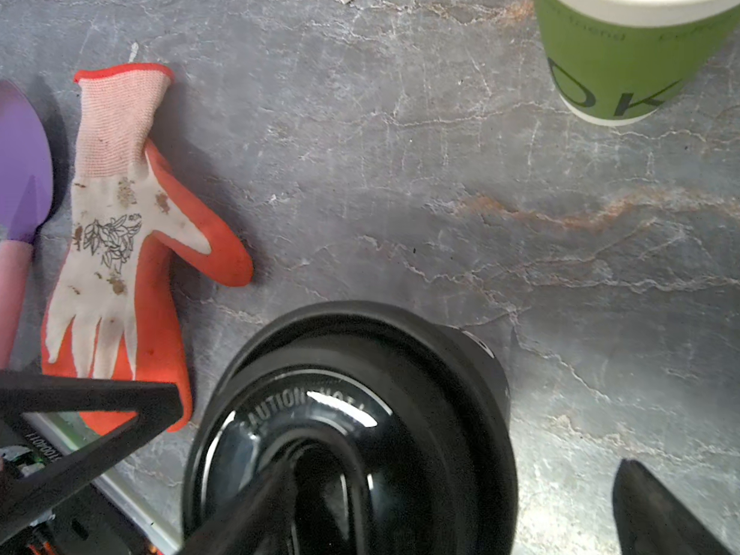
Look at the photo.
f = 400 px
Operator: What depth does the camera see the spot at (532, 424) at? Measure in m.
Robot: 0.188 m.
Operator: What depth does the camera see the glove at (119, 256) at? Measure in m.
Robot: 0.281 m.
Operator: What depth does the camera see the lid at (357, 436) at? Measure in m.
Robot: 0.088 m.
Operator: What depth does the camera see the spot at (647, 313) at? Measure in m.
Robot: 0.167 m.
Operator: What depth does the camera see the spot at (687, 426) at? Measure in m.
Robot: 0.158 m.
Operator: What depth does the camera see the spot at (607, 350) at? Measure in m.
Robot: 0.174 m.
